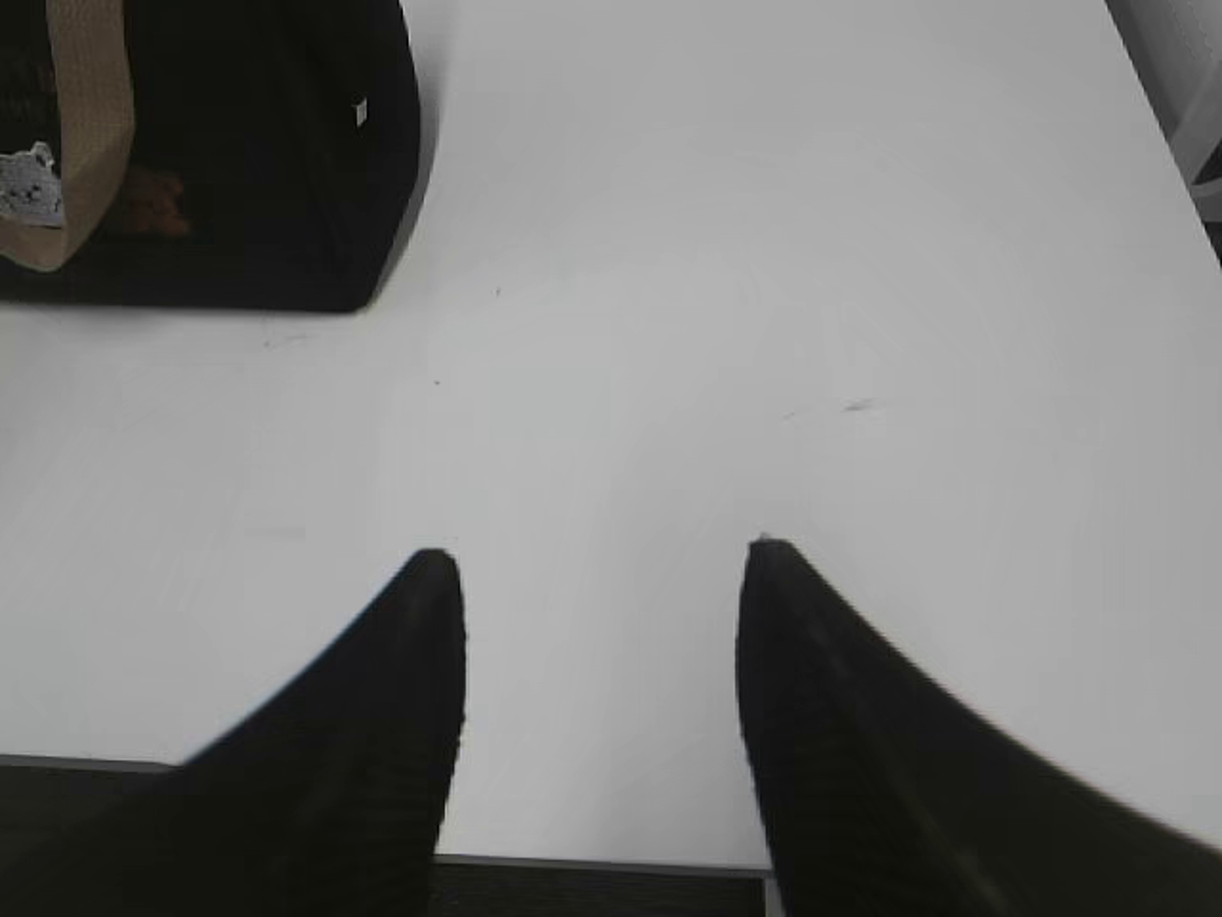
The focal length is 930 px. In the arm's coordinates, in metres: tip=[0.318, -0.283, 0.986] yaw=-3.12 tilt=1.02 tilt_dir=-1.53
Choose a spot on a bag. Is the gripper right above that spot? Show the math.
Bag: pixel (247, 155)
Going straight down, the gripper lands at: (622, 885)
Offset right in the picture: about -0.138 m
Offset up in the picture: about 0.247 m
Picture right, in the arm's axes = (cos(yaw), sin(yaw)) = (cos(-3.12), sin(-3.12)) = (-1.000, -0.022)
Picture up, in the arm's axes = (-sin(yaw), cos(yaw)) = (0.022, -1.000)
Move = offset right * picture right + offset up * picture up = -0.138 * (-1.000, -0.022) + 0.247 * (0.022, -1.000) = (0.143, -0.244) m
Goal = tip + move = (0.318, -0.283) + (0.143, -0.244) = (0.461, -0.527) m
Length of the move = sqrt(0.143^2 + (-0.244)^2) = 0.283 m
Lined up (within 0.02 m)? 0.283 >= 0.02, so no
